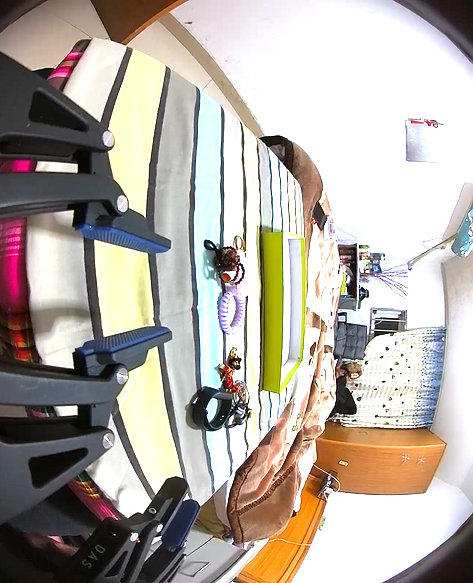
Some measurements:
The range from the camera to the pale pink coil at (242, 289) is 26.0 cm.
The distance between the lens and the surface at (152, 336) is 10.0 cm.
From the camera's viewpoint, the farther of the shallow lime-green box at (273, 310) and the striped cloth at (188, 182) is the shallow lime-green box.
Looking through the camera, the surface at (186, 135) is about 18.3 cm away.
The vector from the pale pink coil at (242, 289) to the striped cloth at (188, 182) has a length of 13.3 cm.
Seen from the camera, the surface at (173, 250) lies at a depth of 18.4 cm.
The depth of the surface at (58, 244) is 10.3 cm.
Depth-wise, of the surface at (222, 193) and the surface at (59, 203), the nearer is the surface at (59, 203).
